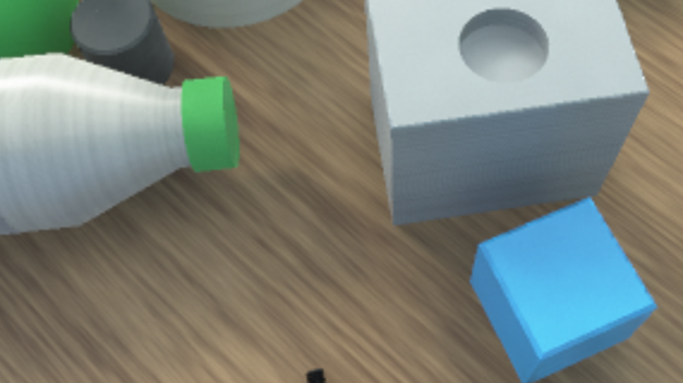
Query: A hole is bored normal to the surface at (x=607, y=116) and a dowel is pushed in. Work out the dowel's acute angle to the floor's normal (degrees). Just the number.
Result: 90
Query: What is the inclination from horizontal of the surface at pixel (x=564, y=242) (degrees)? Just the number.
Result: 0
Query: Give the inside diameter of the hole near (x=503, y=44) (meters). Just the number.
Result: 0.025
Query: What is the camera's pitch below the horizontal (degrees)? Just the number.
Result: 65
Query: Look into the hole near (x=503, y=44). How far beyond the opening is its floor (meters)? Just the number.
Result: 0.008
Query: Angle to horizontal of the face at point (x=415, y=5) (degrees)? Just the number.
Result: 0
